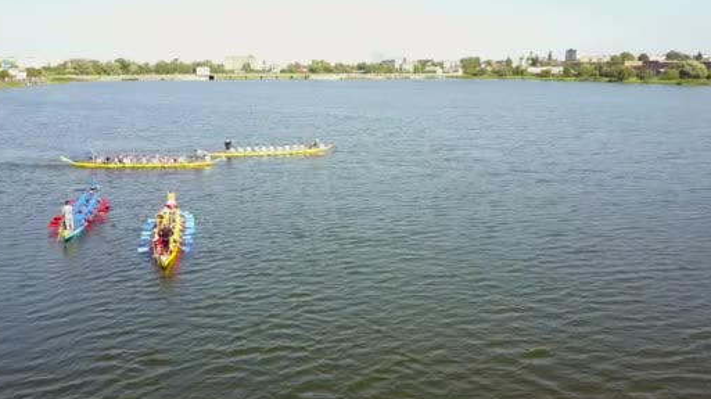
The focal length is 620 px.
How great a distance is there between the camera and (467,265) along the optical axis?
32.8 metres

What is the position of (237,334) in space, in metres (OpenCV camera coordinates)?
(-4.75, 5.46, 25.10)

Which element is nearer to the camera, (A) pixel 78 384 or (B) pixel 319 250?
(A) pixel 78 384

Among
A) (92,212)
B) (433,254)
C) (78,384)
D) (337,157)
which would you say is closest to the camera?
(78,384)

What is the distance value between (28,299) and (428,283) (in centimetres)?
1864

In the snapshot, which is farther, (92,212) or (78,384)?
(92,212)

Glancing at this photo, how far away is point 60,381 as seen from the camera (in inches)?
854

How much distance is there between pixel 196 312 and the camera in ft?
89.5

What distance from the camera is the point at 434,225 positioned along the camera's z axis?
40.7 meters

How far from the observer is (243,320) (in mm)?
26371

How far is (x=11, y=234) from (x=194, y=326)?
2003 centimetres

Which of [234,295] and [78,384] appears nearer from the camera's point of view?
[78,384]

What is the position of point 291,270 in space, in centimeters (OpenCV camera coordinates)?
(-330, 370, 3221)

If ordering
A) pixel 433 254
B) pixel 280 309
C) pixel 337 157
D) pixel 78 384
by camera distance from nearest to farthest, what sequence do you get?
pixel 78 384 < pixel 280 309 < pixel 433 254 < pixel 337 157

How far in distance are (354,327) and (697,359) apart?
13144mm

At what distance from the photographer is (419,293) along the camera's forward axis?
2917 centimetres

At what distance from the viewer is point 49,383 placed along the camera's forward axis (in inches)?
850

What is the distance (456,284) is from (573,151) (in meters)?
47.8

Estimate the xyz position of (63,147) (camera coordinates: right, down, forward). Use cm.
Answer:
(-3664, -650, 7834)

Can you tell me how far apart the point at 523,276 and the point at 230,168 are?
131 ft

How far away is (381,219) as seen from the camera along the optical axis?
42.3 m

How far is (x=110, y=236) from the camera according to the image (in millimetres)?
39149

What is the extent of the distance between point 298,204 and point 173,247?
14.9m
